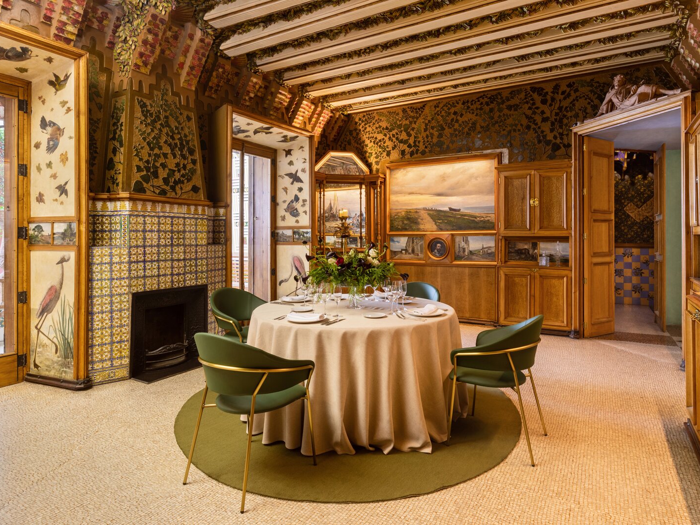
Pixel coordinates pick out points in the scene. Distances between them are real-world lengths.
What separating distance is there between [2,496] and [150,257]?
8.03 ft

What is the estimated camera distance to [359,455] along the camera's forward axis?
8.88 ft

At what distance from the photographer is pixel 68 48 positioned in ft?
12.4

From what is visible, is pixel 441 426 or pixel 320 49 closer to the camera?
pixel 441 426

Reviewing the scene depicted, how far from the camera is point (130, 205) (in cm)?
414

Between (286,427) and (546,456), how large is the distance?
66.5 inches

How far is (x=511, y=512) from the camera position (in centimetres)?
213

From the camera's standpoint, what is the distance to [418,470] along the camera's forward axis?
252cm

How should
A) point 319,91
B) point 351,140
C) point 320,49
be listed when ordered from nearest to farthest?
1. point 320,49
2. point 319,91
3. point 351,140

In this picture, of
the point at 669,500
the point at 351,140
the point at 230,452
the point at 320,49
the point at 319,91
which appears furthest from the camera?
the point at 351,140

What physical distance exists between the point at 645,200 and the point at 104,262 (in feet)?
34.0

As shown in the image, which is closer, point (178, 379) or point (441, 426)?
point (441, 426)

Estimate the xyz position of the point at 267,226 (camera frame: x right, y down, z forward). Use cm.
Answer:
(-129, -56, 666)

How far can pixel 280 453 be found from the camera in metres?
2.77

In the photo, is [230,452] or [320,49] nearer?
[230,452]

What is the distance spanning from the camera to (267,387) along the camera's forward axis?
7.48 feet

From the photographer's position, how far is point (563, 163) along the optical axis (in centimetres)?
619

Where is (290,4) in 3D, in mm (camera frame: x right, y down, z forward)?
(-568, -2472, 4060)

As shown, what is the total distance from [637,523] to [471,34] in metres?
4.54

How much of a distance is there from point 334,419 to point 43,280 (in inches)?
131

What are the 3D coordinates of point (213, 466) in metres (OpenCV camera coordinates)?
(-0.83, 1.24, 2.59)

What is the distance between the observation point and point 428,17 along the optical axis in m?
4.28

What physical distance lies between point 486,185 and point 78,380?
602 cm
